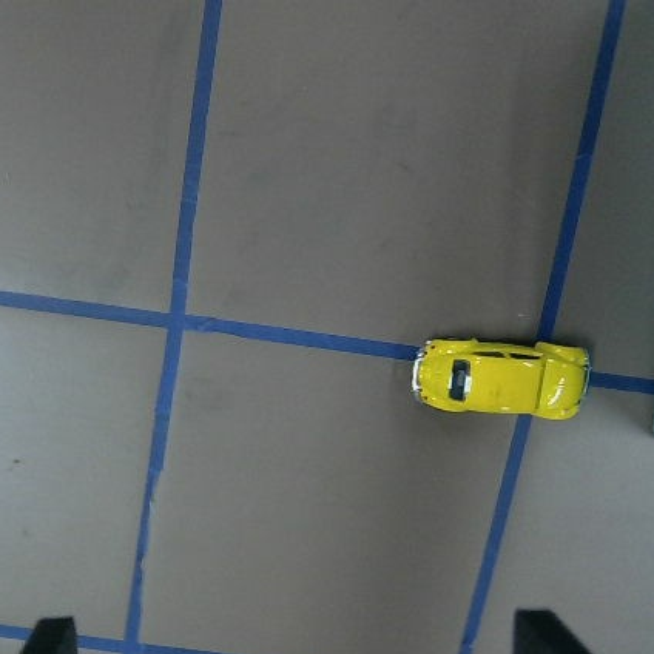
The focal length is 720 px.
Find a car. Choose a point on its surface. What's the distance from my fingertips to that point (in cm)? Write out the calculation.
Where the fingertips would meet: at (290, 628), depth ≈ 16.0 cm
Car: at (458, 374), depth ≈ 44.1 cm
Ahead = object depth − fingertip depth = 44.1 − 16.0 = 28.1 cm
Right of the fingertips ≈ 12.4 cm
Down from the fingertips ≈ -5.5 cm
Total distance = √(ahead² + right² + down²) = √(28.1² + 12.4² + (-5.5)²) = 31.2 cm
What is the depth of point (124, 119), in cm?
43.6
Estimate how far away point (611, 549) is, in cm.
49.8
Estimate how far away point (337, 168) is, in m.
0.442
